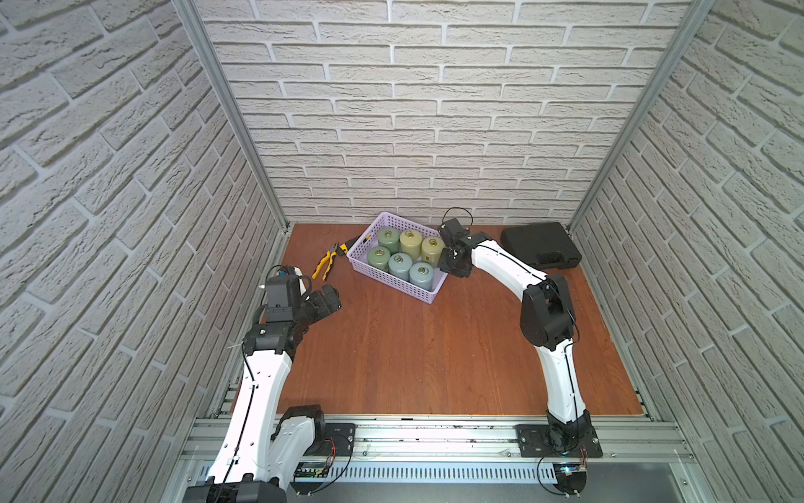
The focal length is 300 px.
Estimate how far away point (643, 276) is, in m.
0.89
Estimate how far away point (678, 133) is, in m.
0.77
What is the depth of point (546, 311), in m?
0.57
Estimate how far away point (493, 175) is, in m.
1.09
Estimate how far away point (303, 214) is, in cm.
123.4
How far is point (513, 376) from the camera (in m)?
0.86
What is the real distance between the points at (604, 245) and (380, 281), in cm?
80.3
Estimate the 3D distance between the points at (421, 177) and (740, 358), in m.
0.94
